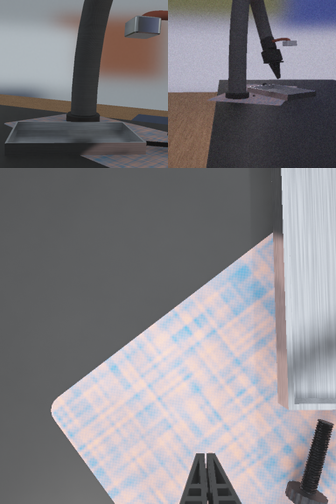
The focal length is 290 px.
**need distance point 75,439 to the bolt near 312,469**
15.5 centimetres

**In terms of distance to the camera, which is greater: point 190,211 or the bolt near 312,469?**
Point 190,211

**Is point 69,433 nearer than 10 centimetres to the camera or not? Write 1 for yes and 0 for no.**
0

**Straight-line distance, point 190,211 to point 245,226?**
4.0 centimetres

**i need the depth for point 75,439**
20.1 centimetres

